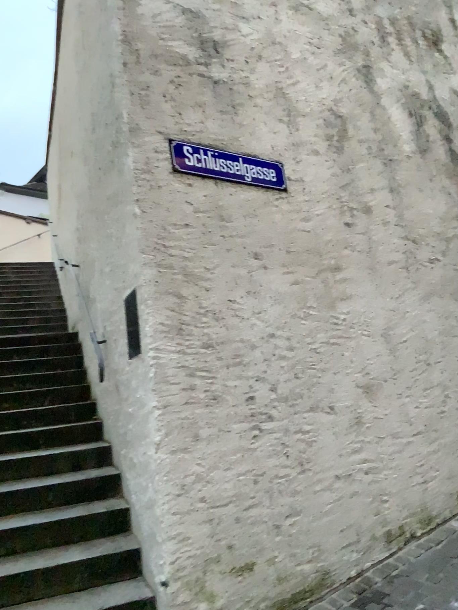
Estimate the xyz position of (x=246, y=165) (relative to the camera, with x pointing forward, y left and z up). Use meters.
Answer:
(3.51, -0.11, 0.91)

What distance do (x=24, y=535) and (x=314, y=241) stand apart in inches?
103

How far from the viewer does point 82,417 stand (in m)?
4.53

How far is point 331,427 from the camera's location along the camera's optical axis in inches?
132

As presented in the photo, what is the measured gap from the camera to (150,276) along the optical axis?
2.90m

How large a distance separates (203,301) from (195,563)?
53.0 inches

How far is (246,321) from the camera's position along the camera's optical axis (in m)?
3.19

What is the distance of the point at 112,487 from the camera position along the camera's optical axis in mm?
3688

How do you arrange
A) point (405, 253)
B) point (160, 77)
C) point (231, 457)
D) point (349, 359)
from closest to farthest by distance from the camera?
point (231, 457) < point (160, 77) < point (349, 359) < point (405, 253)

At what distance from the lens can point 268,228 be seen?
3.49 m

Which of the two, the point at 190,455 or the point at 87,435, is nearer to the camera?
the point at 190,455

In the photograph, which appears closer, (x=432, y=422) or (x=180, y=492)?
(x=180, y=492)

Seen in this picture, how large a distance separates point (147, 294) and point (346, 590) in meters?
1.97

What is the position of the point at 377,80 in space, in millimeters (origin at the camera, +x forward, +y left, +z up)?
(4758, -1315, 1999)

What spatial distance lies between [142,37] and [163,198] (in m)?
1.11

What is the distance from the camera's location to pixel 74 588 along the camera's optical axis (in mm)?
2871

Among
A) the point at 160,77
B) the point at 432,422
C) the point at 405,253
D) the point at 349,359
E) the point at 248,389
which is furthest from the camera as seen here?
the point at 405,253

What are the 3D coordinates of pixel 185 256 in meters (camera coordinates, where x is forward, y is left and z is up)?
(3.04, 0.25, 0.28)

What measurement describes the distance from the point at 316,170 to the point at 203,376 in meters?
1.87

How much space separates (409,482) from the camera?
3642 mm

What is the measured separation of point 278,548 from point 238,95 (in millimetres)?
2872

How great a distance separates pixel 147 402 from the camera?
2812 mm
